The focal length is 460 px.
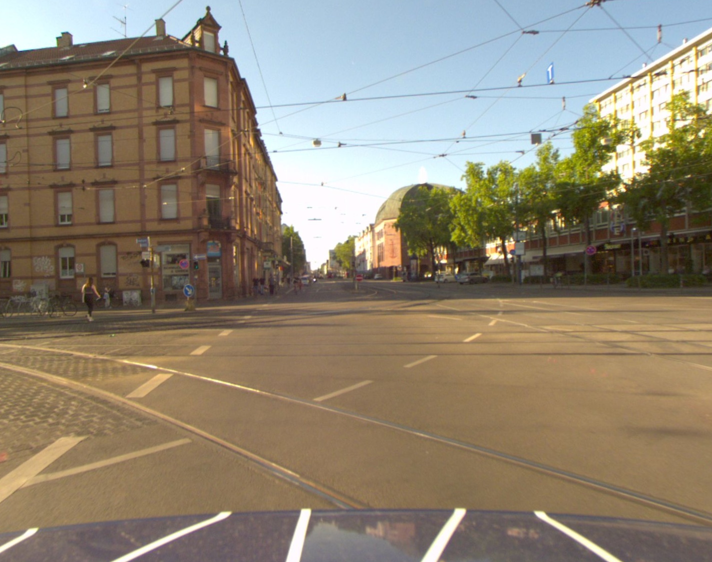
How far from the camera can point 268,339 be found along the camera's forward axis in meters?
11.6

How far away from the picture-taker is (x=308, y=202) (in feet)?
181

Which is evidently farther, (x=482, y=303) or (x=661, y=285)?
(x=661, y=285)

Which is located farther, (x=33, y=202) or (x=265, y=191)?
(x=265, y=191)

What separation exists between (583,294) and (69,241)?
30.7 metres

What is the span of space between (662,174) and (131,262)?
119 ft

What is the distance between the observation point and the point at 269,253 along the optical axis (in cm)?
4811

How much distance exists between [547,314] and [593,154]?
3774 cm

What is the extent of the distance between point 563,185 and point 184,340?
131 ft

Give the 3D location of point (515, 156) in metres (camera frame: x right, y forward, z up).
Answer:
(16.00, 49.39, 12.83)

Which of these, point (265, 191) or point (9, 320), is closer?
point (9, 320)

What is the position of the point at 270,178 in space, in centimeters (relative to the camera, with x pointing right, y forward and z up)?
(-1162, 5900, 1337)

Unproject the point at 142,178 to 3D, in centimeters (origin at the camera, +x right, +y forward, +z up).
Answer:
(-1441, 2895, 678)

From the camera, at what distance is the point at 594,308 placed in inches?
387

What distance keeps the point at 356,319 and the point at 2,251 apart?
32.8 meters

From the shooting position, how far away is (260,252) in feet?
147

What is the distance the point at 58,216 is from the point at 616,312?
33.1 m

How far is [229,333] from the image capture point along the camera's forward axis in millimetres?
12863

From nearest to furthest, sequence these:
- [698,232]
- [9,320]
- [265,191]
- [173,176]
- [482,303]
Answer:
[482,303]
[9,320]
[173,176]
[698,232]
[265,191]

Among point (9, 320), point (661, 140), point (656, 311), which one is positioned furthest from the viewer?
point (661, 140)

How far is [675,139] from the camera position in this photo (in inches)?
1300

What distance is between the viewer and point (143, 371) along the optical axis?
7.72 meters

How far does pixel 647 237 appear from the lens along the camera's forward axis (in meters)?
48.5
